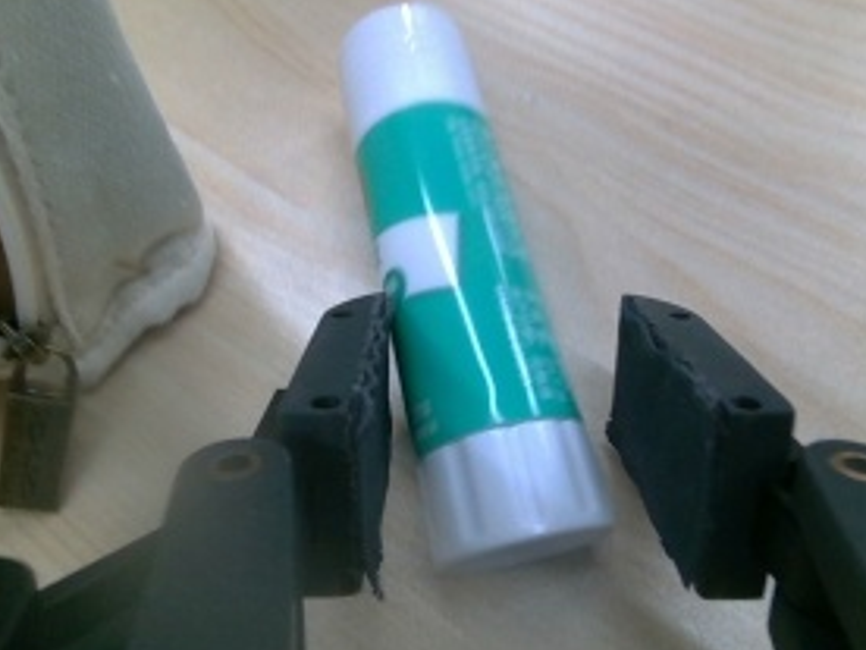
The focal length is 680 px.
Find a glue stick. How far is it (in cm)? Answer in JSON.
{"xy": [513, 485], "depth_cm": 8.9}
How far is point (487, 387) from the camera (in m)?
0.095
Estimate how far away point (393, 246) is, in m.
0.112
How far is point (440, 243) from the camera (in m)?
0.107
